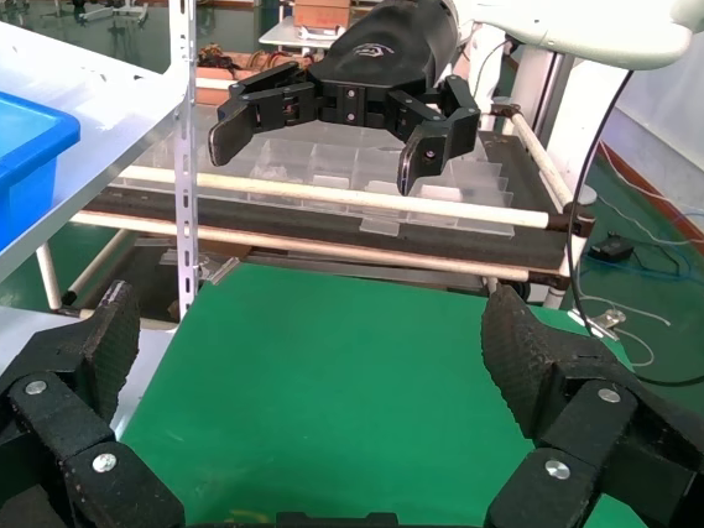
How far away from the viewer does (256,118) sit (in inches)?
12.32

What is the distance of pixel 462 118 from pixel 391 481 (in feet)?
1.308

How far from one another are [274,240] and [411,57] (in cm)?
68.8

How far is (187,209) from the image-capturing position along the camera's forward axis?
682 mm

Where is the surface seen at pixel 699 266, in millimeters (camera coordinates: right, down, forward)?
(1751, 15, 2960)

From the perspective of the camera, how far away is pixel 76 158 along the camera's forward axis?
0.426m

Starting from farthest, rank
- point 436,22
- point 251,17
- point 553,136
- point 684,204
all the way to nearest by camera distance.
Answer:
point 251,17 → point 684,204 → point 553,136 → point 436,22

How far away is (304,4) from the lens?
306.9cm

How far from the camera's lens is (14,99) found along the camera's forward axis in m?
0.333

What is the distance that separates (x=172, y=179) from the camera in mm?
1021

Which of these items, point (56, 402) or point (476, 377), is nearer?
point (56, 402)

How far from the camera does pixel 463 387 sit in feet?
2.265

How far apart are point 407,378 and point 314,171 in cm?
56.5

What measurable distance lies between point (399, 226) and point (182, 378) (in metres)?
0.548

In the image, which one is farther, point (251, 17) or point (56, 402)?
point (251, 17)

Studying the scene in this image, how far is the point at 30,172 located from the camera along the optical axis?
0.296 metres

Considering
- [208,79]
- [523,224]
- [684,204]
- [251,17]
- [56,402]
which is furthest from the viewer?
[251,17]

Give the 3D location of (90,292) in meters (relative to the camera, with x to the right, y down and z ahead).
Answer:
(-0.732, 0.080, 1.430)

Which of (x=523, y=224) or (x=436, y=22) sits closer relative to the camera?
(x=436, y=22)

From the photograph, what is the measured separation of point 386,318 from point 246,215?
384mm

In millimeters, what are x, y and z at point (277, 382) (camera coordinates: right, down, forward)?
(-91, 144, 643)

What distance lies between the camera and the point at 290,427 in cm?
59.2

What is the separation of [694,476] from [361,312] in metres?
0.691
